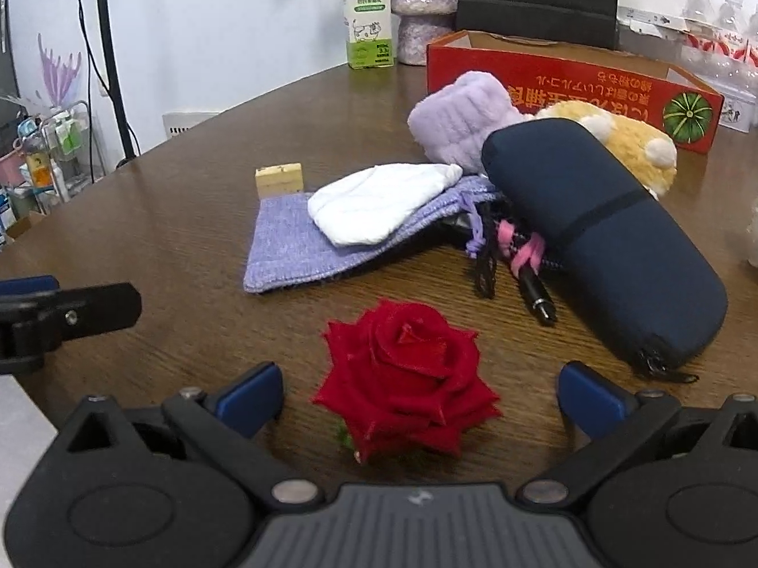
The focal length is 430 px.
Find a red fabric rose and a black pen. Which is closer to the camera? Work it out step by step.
Red fabric rose: at (408, 375), depth: about 12.5 cm
Black pen: at (537, 294), depth: about 18.5 cm
Comparison: 12.5 < 18.5
Answer: red fabric rose
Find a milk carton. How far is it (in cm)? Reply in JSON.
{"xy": [368, 14], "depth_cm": 61.6}
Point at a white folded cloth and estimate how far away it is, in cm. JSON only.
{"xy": [381, 203], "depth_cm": 22.1}
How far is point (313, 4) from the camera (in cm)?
78.6
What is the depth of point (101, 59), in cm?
108.9
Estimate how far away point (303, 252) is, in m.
0.220
